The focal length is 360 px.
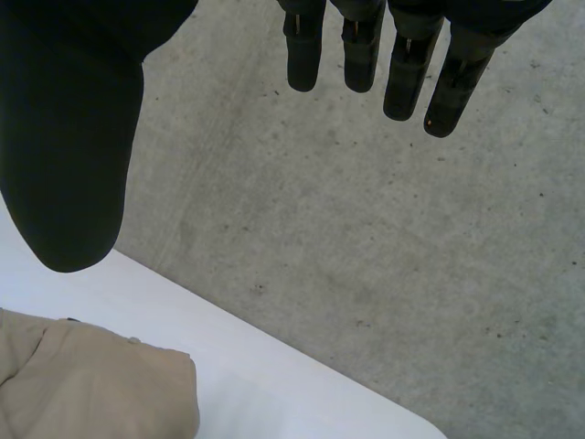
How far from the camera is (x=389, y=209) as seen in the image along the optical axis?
662 mm

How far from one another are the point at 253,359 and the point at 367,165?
1.318 feet

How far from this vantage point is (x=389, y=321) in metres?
0.68

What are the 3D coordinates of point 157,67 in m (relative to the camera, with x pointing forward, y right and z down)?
(0.702, -0.258, -0.293)

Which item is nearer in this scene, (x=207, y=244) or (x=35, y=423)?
(x=35, y=423)

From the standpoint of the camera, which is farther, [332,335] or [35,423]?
[332,335]

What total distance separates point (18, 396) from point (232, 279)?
42.9cm

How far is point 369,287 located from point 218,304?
30.0 cm

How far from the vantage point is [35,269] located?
1.867ft

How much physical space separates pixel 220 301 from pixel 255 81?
1.421 feet

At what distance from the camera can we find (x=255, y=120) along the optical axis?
0.68 m

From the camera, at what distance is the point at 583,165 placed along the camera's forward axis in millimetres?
609

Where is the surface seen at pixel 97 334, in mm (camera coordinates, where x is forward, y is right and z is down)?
(419, -225, 138)

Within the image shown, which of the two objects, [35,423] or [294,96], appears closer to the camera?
[35,423]

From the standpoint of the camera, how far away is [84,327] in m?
0.42

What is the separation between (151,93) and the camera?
70.9cm

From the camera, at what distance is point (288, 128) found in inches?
26.58
